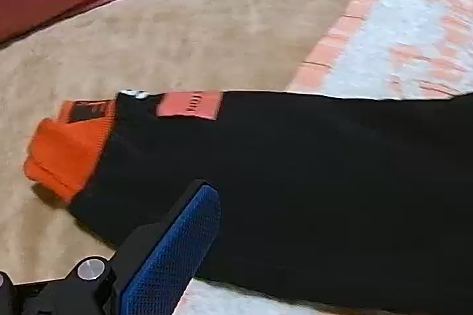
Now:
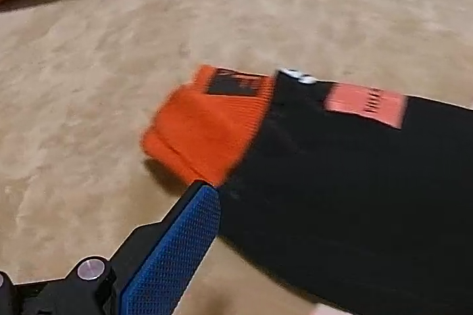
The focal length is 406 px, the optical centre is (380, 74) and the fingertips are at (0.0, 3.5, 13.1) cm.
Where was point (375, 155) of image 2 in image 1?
[199, 146]
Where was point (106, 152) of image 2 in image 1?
[5, 187]
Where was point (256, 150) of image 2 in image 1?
[105, 159]
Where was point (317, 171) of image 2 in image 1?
[151, 167]
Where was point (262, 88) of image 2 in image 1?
[107, 109]
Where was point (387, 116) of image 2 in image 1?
[205, 111]
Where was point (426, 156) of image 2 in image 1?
[244, 139]
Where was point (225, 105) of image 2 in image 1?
[81, 129]
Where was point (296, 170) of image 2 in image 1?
[135, 169]
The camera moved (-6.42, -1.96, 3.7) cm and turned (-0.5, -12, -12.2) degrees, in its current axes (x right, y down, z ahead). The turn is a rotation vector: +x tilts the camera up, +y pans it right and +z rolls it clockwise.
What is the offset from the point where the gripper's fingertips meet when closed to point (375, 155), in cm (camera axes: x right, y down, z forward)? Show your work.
Match in image 1: (199, 146)
Lens distortion: too large to triangulate
Estimated depth: about 20.1 cm
Right of the camera = (x - centre x) * depth / focal length = (375 - 380) * 20.1 / 406 = -0.2 cm
Down from the camera = (y - centre y) * depth / focal length = (155 - 74) * 20.1 / 406 = 4.0 cm
Offset = (right, down, depth) - fingertips = (-0.2, 4.0, 20.1) - (0.0, 3.5, 13.1) = (-0.2, 0.5, 7.0) cm
If I closed now, would that point be between the fingertips? no
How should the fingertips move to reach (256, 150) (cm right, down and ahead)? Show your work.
Match in image 1: (105, 159)
Lens distortion: too large to triangulate
Estimated depth: about 19.0 cm
Right of the camera: about -6.1 cm
Down from the camera: about 3.7 cm
Offset = (right, down, depth) - fingertips = (-6.1, 3.7, 19.0) - (0.0, 3.5, 13.1) = (-6.1, 0.2, 5.9) cm
If I closed now, would that point be between the fingertips? no
